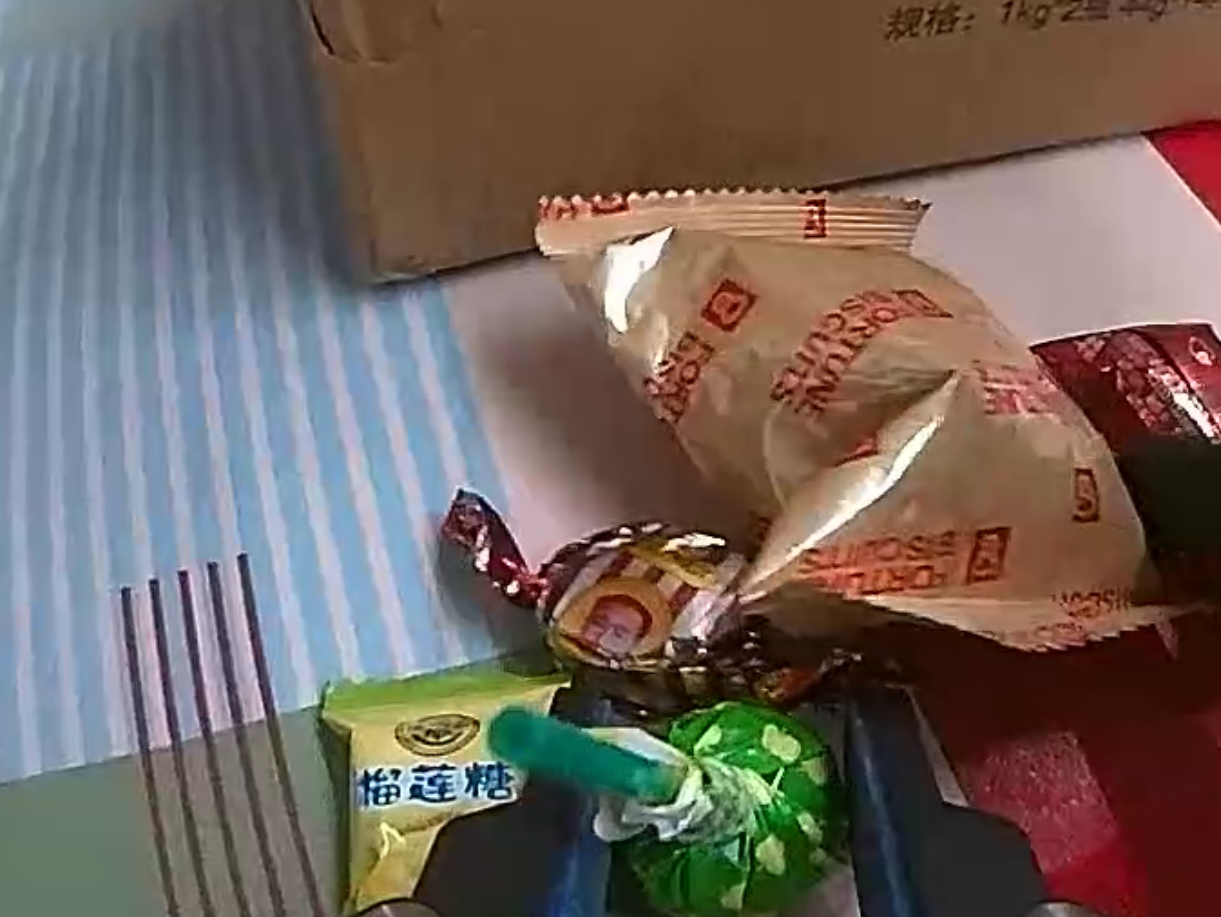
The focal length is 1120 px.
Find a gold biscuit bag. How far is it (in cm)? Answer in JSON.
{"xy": [836, 383], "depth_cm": 12.4}
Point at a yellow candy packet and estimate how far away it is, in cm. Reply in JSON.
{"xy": [424, 767], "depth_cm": 11.8}
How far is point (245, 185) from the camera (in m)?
0.184
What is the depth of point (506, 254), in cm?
17.7
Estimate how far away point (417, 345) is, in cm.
16.6
